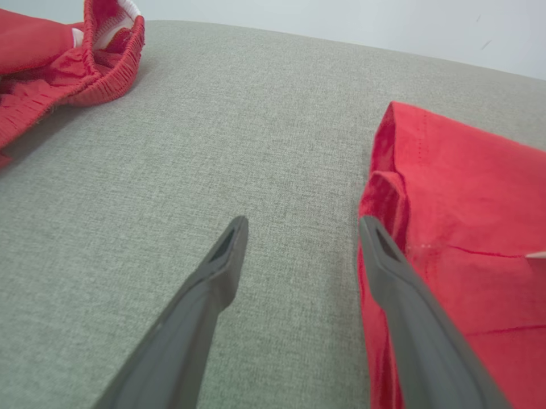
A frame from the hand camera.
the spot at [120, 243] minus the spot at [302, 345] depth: 1.1 inches
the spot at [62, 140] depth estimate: 7.3 inches
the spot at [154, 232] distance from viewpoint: 5.6 inches
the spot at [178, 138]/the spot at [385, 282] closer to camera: The spot at [385, 282]
